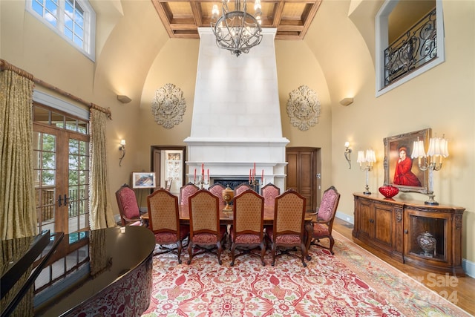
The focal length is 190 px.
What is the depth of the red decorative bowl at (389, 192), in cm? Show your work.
Edge pixels: (378, 191), (399, 191)
True size ≈ 34.5 cm
Size in the image = 399 − 378 = 21 px
Distance = focal length × true size / size in the image = 190 × 34.5 / 21 = 312.1 cm
